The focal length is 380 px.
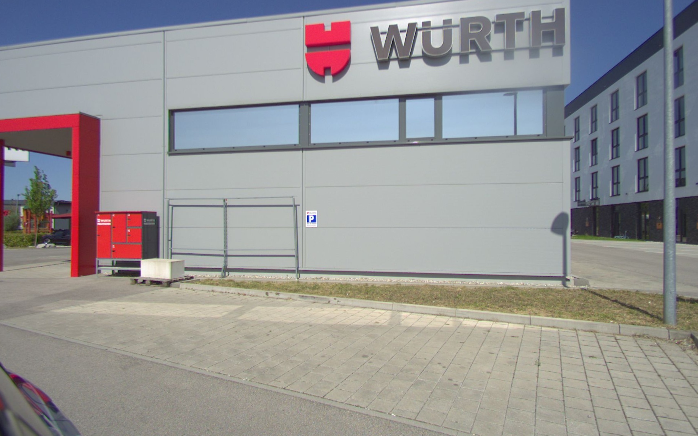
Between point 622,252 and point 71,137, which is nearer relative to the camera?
point 71,137

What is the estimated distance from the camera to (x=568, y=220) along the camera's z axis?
854 cm

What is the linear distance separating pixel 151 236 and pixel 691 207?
29.8 meters

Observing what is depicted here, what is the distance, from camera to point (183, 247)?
1023cm

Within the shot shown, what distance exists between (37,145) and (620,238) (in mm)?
36800

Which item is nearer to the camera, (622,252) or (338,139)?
(338,139)

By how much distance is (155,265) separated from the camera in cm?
883

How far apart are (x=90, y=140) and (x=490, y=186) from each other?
35.2 ft

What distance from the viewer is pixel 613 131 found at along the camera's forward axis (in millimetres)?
33835

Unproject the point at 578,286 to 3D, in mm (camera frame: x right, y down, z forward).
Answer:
(4949, 1437, 8315)

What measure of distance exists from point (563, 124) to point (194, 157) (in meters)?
9.13

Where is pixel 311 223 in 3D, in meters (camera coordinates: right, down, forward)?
(-0.94, 0.13, 9.60)

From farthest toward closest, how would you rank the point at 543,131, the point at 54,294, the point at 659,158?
the point at 659,158 > the point at 543,131 > the point at 54,294

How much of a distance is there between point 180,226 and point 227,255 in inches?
63.1

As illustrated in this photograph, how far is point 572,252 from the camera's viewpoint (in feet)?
28.0

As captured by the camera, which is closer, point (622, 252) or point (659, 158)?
point (622, 252)

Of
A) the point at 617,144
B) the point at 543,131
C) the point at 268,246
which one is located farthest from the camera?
the point at 617,144

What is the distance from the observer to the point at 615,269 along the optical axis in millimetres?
11833

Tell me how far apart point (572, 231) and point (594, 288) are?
123 centimetres

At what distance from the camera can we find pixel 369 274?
9430 millimetres

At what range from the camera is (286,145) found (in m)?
9.89

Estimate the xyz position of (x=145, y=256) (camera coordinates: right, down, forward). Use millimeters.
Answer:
(-5353, 974, 10020)

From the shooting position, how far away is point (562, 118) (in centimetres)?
863
